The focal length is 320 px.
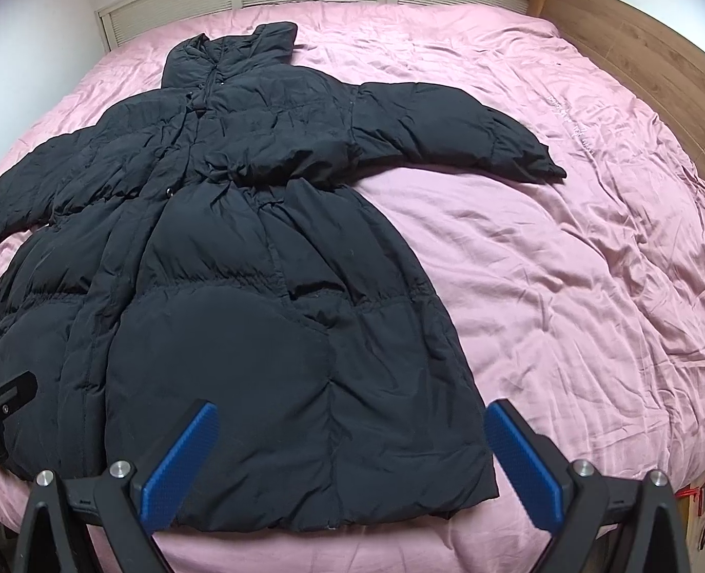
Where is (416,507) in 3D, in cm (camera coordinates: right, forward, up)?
(4.1, 16.2, -13.7)

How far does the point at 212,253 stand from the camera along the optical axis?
0.822 ft

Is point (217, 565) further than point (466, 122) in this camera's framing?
No

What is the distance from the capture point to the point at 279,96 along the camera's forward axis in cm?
41.8

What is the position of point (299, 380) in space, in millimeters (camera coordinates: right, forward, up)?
(-37, 212, -65)

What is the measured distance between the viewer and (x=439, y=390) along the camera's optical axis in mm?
223

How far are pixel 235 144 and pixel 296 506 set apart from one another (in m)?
0.37

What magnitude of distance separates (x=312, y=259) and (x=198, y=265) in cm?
10.2

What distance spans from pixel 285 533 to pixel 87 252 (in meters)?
0.31

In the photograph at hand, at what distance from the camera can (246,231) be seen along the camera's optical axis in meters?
0.27

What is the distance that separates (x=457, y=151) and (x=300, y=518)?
0.45 m

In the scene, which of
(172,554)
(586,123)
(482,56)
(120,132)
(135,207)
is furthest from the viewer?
(482,56)

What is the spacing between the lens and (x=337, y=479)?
17.7cm

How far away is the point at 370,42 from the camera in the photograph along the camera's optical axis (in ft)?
2.19

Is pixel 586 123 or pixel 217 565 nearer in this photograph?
pixel 217 565

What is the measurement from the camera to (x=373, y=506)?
0.534 ft

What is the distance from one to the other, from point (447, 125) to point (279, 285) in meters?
0.34

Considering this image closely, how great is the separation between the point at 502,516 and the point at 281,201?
38.5cm

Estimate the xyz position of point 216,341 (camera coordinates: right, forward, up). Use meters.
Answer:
(-0.095, 0.206, -0.037)

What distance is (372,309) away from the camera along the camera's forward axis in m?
0.28

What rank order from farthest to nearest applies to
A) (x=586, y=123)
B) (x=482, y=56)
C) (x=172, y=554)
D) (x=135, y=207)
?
(x=482, y=56), (x=586, y=123), (x=135, y=207), (x=172, y=554)

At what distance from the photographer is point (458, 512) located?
203 millimetres

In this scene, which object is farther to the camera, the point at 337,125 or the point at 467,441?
the point at 337,125
